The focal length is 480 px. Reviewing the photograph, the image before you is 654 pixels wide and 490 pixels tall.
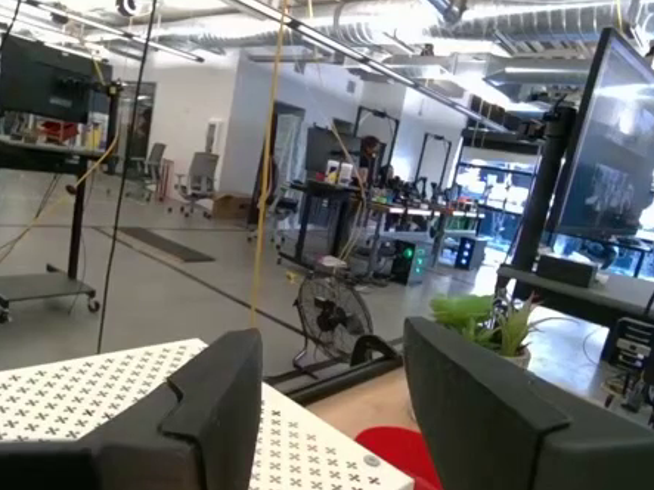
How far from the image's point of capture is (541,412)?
0.066 meters

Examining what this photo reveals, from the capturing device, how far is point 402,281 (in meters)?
4.688

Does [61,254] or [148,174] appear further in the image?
[148,174]

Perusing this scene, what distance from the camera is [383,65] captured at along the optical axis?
15.761ft

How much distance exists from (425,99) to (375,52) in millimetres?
710

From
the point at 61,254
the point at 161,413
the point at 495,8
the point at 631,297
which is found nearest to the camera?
the point at 161,413

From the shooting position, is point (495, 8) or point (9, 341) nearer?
point (9, 341)

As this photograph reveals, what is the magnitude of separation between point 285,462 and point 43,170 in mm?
2705

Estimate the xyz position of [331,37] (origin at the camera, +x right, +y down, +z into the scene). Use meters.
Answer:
(0.030, -1.987, 4.615)

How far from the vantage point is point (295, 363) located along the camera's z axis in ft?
8.441

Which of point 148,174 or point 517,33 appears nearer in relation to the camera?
point 517,33

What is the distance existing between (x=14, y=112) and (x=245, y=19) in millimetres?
3296

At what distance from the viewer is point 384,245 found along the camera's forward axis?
15.260 ft

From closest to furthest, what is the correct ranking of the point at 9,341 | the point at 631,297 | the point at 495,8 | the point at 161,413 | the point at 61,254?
the point at 161,413 < the point at 631,297 < the point at 9,341 < the point at 61,254 < the point at 495,8

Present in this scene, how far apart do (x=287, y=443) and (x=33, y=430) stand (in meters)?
0.137

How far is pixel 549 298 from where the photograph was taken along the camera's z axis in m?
1.030

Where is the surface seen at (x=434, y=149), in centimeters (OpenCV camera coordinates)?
(108.7, -97.5, 503.1)

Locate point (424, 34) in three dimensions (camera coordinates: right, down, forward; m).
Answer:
(0.810, -1.778, 4.137)

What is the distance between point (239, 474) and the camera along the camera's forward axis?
7.9 centimetres

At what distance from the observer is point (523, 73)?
4.403 meters

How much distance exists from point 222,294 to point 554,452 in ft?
11.329

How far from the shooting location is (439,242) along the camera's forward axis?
4.765 meters

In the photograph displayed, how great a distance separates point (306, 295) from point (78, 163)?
149.9cm
